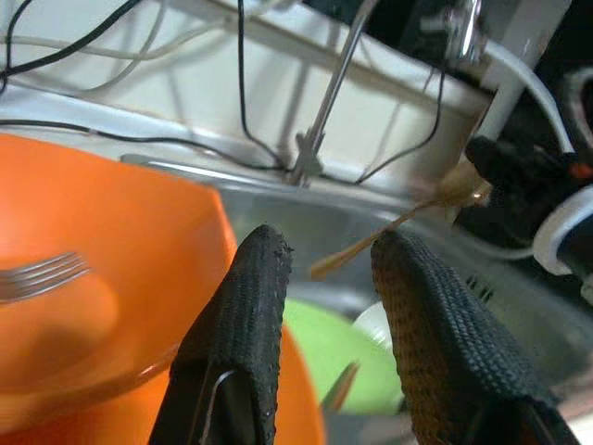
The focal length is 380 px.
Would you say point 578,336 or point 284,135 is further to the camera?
point 284,135

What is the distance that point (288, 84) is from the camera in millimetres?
577

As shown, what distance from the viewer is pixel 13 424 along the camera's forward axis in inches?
3.92

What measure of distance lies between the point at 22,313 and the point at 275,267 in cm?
16.7

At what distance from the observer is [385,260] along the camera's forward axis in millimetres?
92

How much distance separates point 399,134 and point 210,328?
2.338 ft

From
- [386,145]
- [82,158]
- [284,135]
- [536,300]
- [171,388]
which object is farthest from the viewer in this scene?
[386,145]

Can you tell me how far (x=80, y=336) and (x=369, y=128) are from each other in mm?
595

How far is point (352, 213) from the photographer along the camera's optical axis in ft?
2.019

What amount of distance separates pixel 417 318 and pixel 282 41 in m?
0.548

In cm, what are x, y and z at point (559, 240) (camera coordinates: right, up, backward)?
(16.5, -1.1, -23.7)

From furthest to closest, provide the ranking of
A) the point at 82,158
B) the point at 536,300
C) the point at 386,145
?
the point at 386,145
the point at 536,300
the point at 82,158

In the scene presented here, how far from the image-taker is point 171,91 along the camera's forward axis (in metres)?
0.512

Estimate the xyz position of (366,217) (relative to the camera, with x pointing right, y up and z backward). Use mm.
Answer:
(110, 9, -628)

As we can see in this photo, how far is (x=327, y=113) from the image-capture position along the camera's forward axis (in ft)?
1.835

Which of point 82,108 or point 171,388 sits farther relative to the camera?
point 82,108

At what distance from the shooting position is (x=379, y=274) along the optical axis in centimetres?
9.6

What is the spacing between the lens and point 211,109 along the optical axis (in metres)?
0.549

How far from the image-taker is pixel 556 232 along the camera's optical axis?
23.5 cm

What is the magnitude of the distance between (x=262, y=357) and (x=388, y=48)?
2.045 ft

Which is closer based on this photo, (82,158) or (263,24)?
(82,158)

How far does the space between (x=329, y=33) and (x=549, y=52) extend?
36.2cm

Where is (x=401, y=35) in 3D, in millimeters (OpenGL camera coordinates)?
(176, 326, -647)
